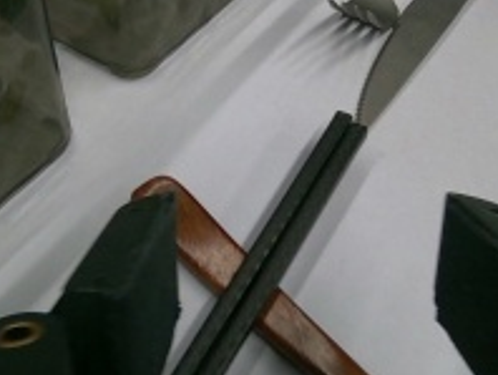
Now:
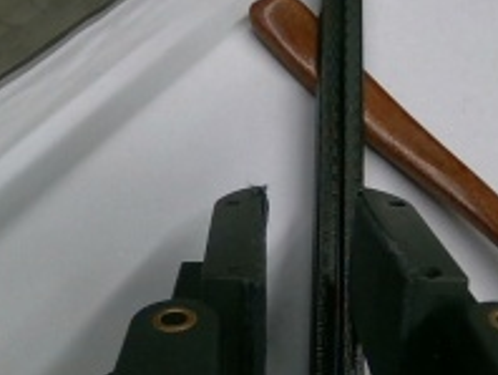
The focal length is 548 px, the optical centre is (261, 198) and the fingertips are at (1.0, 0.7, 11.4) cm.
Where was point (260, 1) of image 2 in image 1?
[142, 186]
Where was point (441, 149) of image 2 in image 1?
[326, 339]
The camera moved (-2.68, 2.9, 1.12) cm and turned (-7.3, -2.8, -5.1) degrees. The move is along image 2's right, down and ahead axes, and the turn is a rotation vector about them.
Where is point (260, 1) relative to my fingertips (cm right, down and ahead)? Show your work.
Match in image 1: (142, 186)
Lens distortion: small
Without the rotation = (142, 186) rotated by (7.3, 2.8, 5.1) degrees = (173, 107)
Disparity in y = 107 - 1 = 106 px
Pixels from centre = 107 - 198 = -91 px
Depth = (focal length * move down - pixels from centre * move ahead) / disparity = (548 * 2.9 - (-91) * 1.12) / 106 = (1589.2 - (-101.92)) / 106 = 1691.12 / 106 = 16.0 cm
Right of the camera = (x - centre x) * depth / focal length = (260 - 261) * 16.0 / 548 = 0.0 cm
Down from the camera = (y - centre y) * depth / focal length = (1 - 198) * 16.0 / 548 = -5.8 cm
Offset = (right, down, depth) - fingertips = (0.0, -5.8, 16.0) - (1.0, 0.7, 11.4) = (-1.0, -6.5, 4.6) cm
Would closing now pinch that exact spot? no
